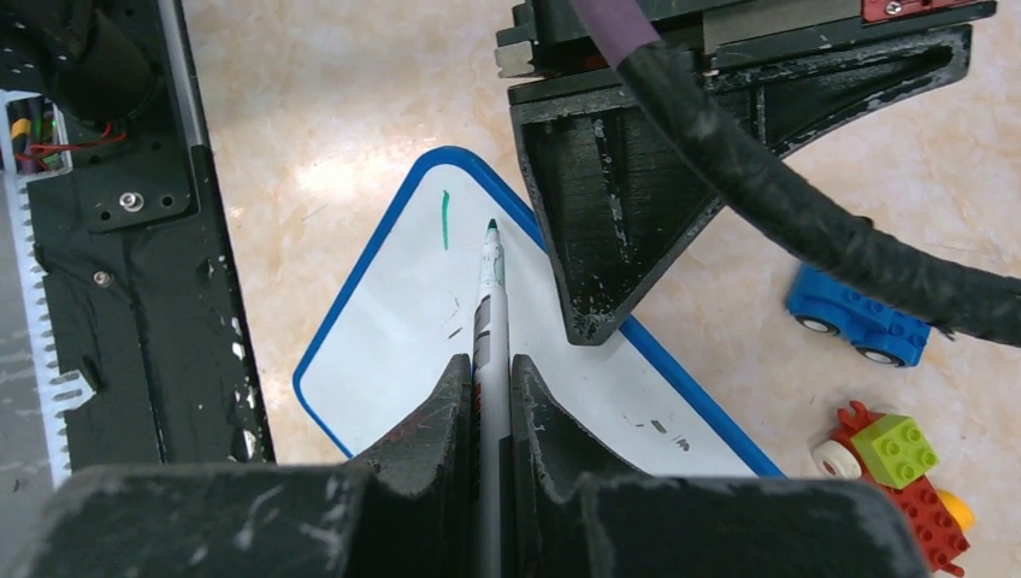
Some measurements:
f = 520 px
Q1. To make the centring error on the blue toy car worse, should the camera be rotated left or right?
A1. left

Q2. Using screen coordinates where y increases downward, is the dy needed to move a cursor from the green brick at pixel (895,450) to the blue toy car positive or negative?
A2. negative

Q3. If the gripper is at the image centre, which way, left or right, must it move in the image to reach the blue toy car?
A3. right

